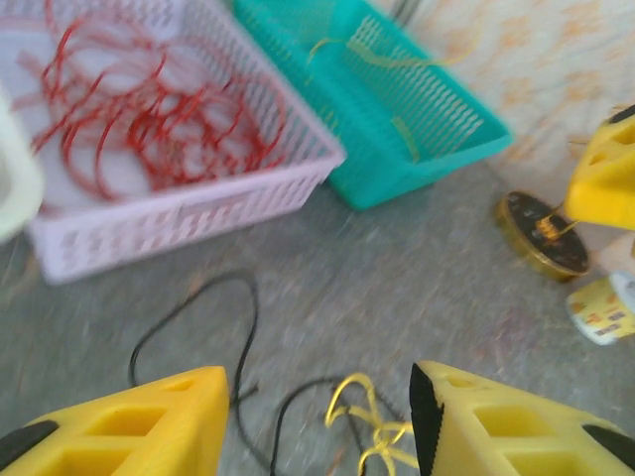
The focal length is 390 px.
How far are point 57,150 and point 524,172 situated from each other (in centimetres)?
69.4

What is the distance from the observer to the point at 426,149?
577 millimetres

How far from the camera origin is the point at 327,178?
1.492 feet

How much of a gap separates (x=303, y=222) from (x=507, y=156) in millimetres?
487

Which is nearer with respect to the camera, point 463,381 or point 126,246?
point 463,381

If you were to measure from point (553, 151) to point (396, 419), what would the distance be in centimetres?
55.5

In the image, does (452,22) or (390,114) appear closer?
(390,114)

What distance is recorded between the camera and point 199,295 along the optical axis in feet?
1.023

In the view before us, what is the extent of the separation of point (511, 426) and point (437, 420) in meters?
0.013

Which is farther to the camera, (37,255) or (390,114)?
(390,114)

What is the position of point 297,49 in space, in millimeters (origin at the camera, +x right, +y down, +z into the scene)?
(-16, -196, 401)

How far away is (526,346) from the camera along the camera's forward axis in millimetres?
427

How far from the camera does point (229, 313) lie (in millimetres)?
313

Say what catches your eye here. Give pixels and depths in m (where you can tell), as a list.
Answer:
- black cable [253,317]
- lilac basket [179,218]: 0.287 m
- yellow cable [380,442]

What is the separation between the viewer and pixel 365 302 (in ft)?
1.228

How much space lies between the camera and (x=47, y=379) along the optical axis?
23.8 centimetres

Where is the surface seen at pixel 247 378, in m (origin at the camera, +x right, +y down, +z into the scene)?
(-0.048, 0.103, 0.287)

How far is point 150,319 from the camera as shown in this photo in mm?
285
